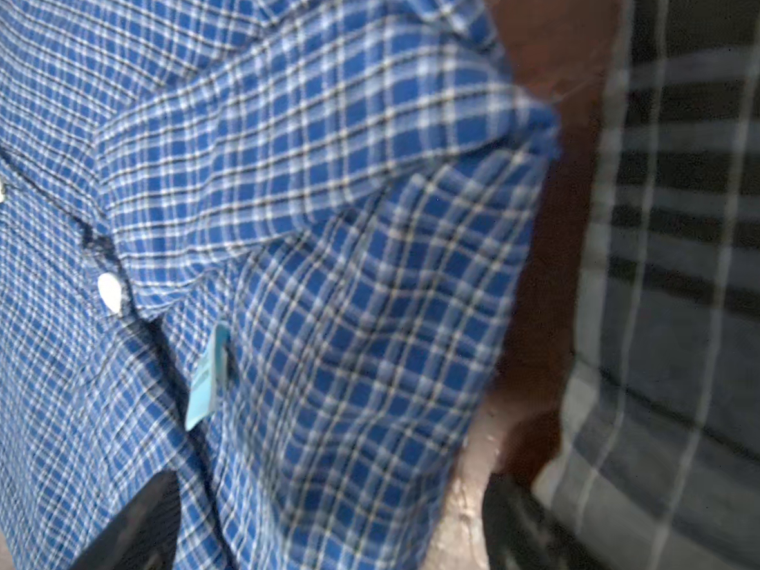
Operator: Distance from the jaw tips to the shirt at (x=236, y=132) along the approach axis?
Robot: 4.4 cm.
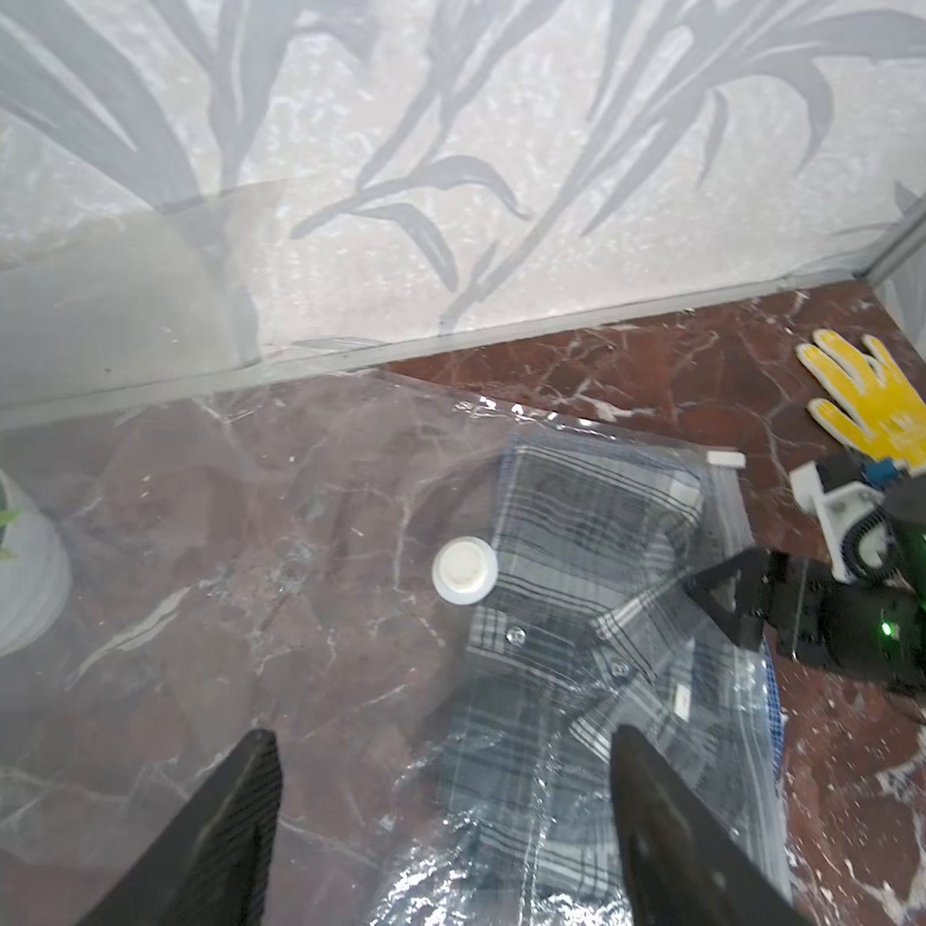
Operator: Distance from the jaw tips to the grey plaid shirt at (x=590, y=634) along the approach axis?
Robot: 26.5 cm.
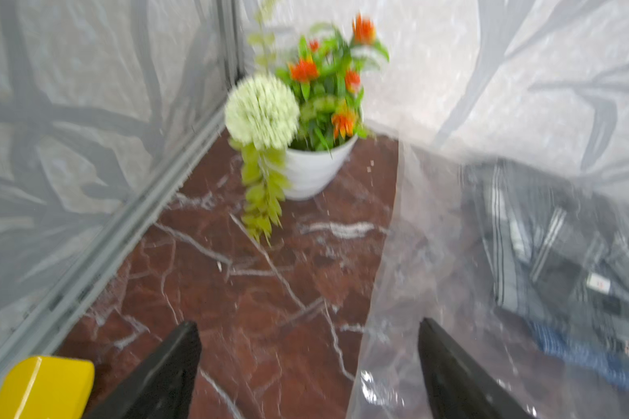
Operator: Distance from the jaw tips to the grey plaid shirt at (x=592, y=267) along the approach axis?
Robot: 18.3 cm.
